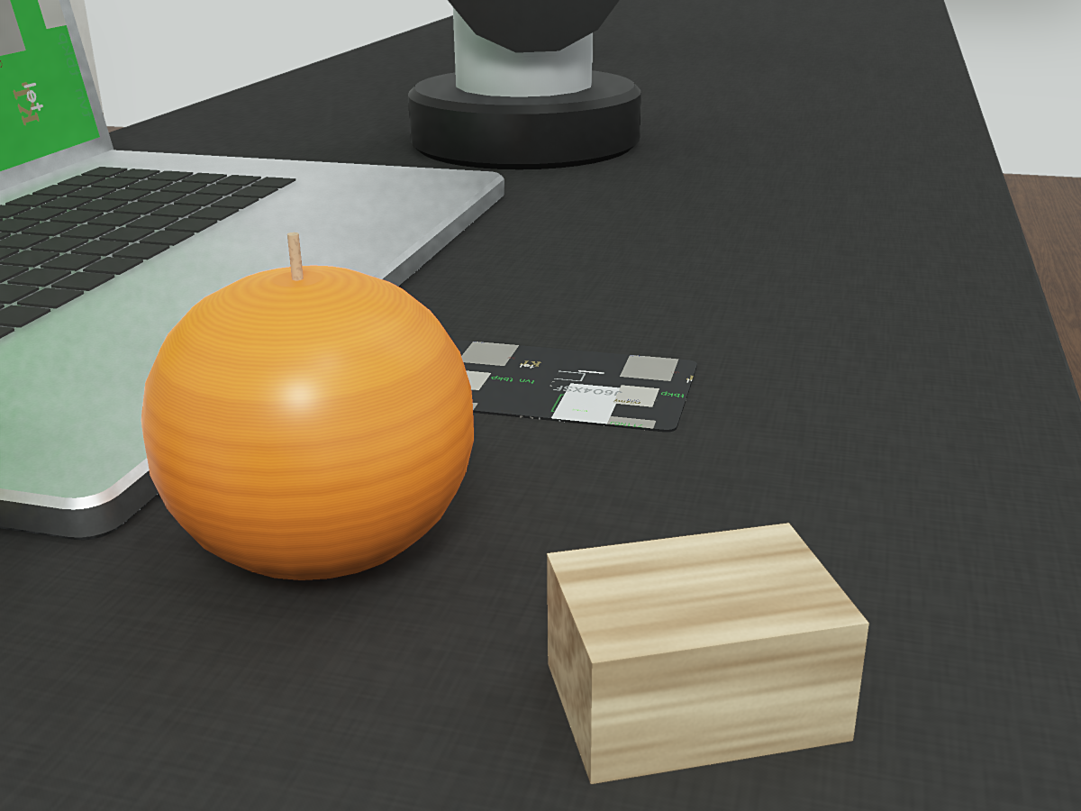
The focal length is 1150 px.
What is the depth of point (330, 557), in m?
0.245
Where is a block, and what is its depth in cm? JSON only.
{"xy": [701, 651], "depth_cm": 20.1}
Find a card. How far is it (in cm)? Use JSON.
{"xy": [577, 385], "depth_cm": 36.6}
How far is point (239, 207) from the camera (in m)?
0.519
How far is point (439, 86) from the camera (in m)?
0.671
